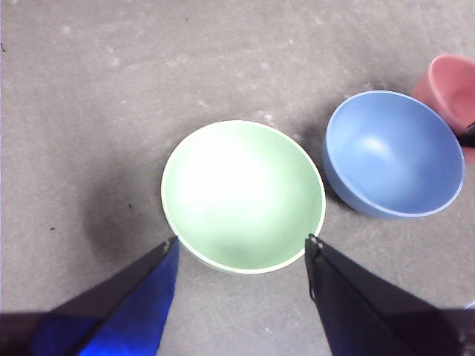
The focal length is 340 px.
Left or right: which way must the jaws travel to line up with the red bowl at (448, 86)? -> right
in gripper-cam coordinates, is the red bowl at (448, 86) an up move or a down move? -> up
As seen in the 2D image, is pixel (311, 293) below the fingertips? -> yes
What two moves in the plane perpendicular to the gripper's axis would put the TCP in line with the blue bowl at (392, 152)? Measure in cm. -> right 19.0 cm, down 4.8 cm
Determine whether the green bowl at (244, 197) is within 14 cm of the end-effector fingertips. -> no
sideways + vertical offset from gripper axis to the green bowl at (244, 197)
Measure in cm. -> right 0.1 cm, down 8.0 cm
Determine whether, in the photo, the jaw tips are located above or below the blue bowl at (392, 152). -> below
